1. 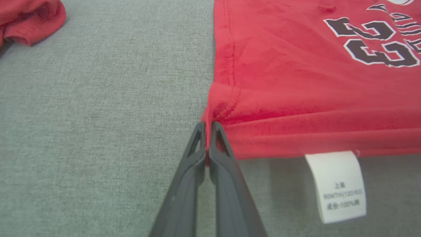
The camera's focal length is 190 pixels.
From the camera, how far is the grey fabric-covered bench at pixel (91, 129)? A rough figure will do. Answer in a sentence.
It's about 14cm away.
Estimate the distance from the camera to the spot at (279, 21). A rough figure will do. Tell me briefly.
About 23cm.
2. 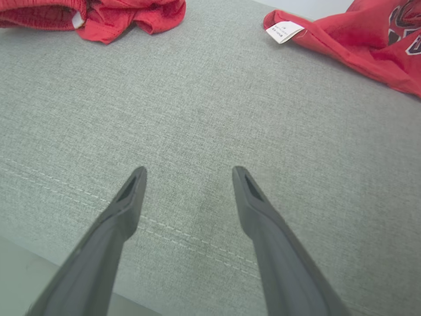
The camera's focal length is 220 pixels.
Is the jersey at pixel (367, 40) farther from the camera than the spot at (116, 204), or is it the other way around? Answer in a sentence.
The jersey at pixel (367, 40) is the more distant one.
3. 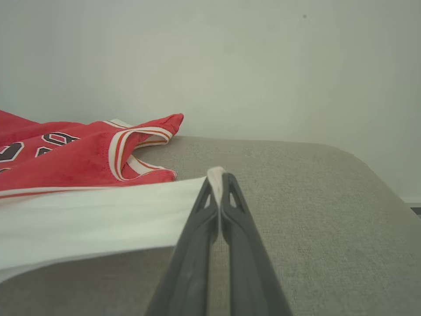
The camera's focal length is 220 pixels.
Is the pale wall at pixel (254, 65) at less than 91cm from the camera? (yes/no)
yes
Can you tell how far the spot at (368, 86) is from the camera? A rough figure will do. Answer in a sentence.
The spot at (368, 86) sits about 49cm away.
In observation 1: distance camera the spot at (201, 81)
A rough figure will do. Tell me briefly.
About 17cm from the camera.
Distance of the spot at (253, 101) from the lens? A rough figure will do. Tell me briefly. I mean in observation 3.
Roughly 51cm.
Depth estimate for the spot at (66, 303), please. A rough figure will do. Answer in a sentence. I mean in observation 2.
That's 5cm.
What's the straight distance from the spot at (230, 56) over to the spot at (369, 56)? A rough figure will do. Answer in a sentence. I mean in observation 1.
It's about 16cm.
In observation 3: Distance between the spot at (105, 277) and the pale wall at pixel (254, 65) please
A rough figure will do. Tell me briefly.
Approximately 46cm.
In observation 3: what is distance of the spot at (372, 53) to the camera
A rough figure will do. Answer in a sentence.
I'd say 45cm.
